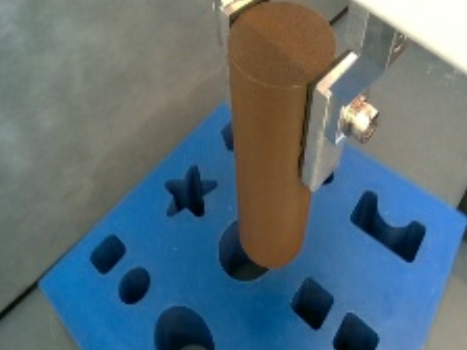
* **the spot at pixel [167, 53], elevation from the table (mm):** 64
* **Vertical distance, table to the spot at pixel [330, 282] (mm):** 49
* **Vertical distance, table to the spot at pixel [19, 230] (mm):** 33
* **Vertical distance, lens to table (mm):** 251
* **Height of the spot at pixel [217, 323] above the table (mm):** 49
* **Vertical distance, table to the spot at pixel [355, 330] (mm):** 38
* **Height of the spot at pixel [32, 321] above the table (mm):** 0
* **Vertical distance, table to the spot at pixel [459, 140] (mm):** 0
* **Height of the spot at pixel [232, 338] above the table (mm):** 50
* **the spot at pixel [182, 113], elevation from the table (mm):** 25
